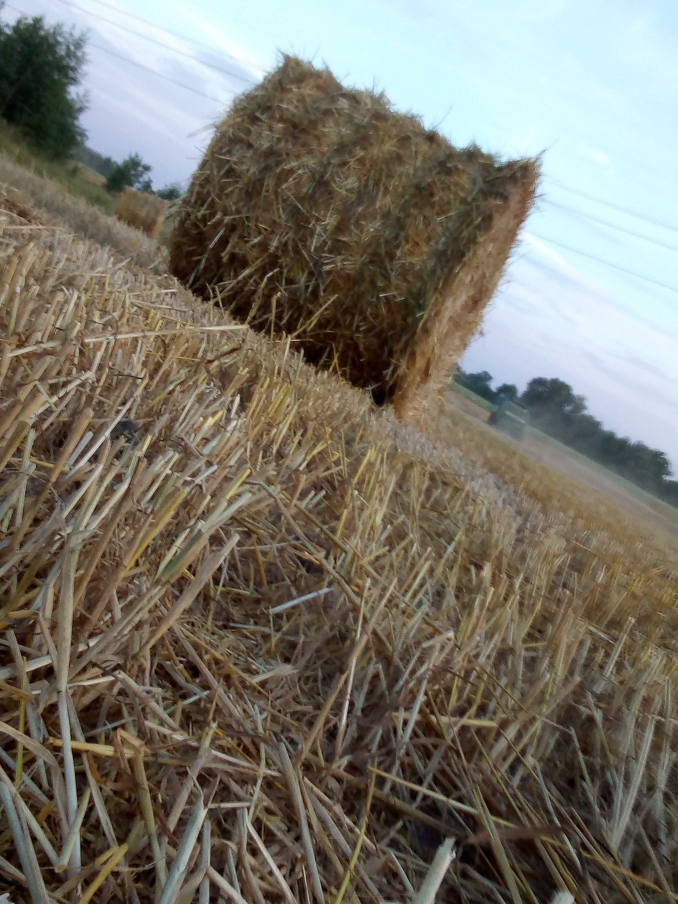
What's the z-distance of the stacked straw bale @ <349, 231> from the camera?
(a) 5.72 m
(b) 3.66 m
(b) 3.66 m
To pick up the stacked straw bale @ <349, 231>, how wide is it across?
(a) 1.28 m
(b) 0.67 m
(a) 1.28 m
